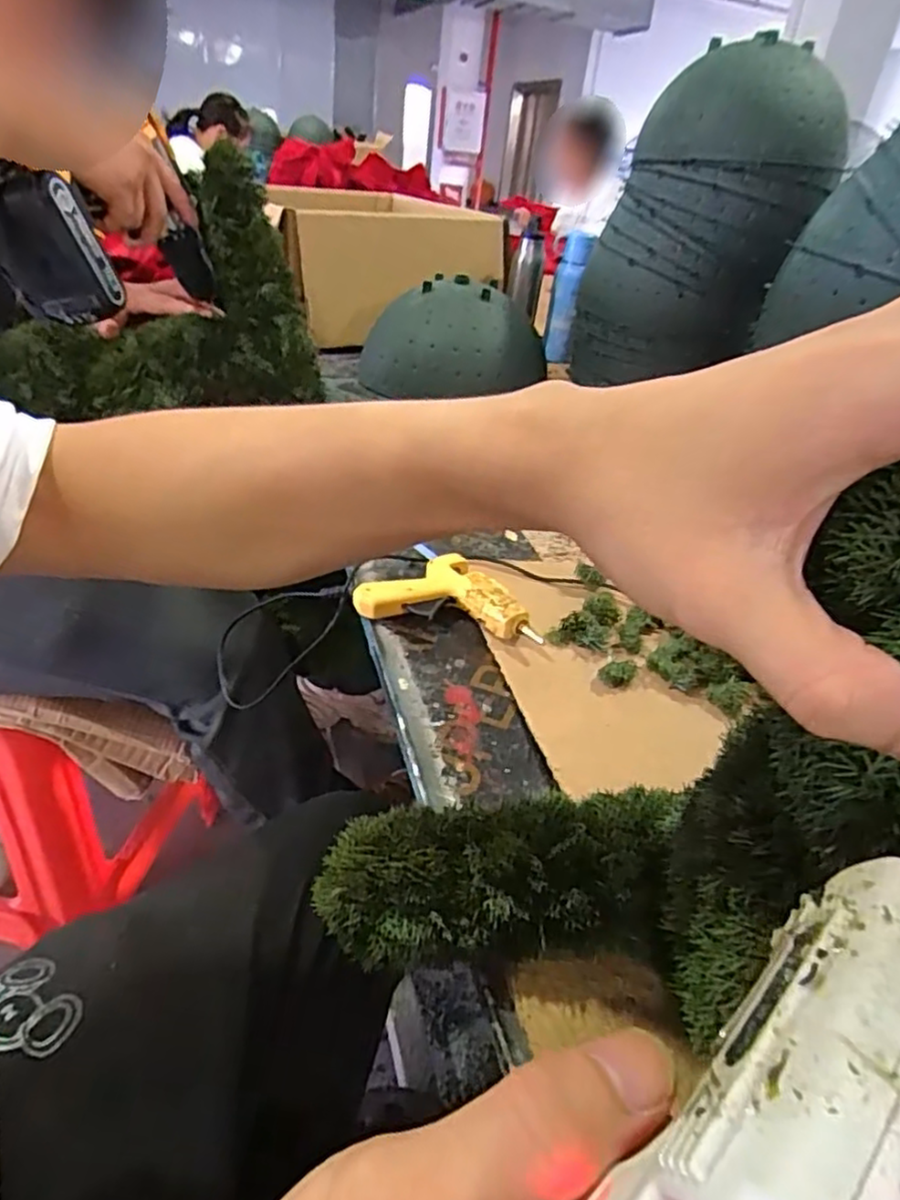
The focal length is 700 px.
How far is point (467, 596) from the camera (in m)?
0.579
